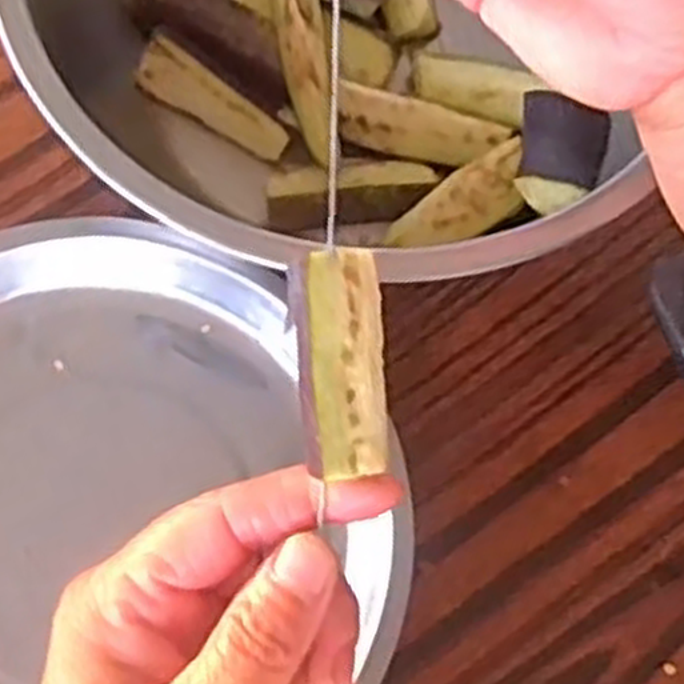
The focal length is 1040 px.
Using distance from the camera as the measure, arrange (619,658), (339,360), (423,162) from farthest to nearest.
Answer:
(423,162) > (619,658) > (339,360)

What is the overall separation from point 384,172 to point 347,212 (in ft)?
0.06

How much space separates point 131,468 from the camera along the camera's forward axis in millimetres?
328

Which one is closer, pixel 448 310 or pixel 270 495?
pixel 270 495

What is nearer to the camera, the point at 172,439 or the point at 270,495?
the point at 270,495

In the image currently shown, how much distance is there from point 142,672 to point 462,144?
0.20 meters

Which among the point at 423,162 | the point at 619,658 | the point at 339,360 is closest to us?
the point at 339,360

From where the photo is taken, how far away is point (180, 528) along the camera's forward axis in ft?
0.77

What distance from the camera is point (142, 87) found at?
356mm

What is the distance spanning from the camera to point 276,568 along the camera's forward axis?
0.23 metres

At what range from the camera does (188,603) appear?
235 millimetres

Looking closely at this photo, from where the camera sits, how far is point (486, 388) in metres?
0.34

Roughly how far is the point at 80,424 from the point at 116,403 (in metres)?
0.01

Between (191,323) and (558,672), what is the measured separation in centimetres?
15.7

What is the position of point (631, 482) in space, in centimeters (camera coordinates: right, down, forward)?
(9.2, 4.5, 33.9)

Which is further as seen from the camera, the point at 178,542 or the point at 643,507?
the point at 643,507

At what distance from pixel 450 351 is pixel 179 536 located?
0.460ft

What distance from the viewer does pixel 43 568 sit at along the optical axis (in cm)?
31.5

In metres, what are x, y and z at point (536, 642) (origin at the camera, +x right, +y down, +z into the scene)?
(0.060, 0.092, 0.322)

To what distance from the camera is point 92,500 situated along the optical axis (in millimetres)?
324

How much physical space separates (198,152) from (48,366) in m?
0.09

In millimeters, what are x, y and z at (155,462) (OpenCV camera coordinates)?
(-60, 39, 329)

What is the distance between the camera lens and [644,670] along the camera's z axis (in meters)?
0.32
